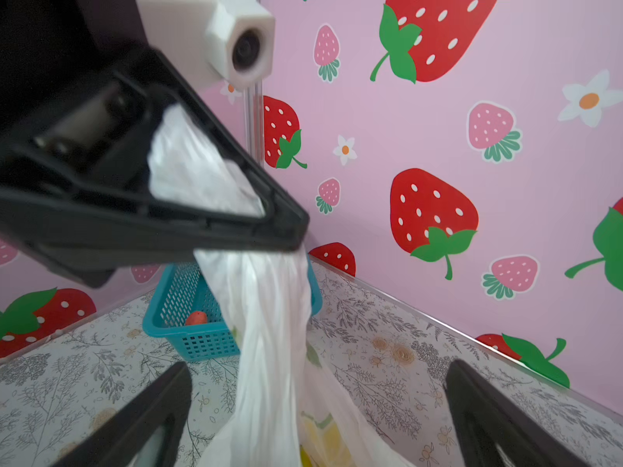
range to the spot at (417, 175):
20.2 in
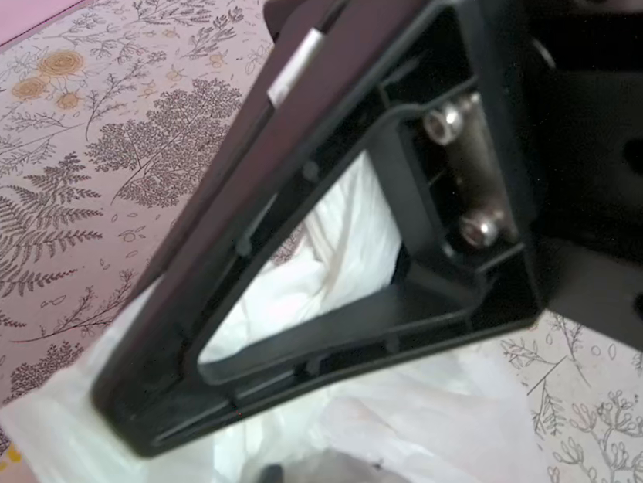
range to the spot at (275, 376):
3.7 in
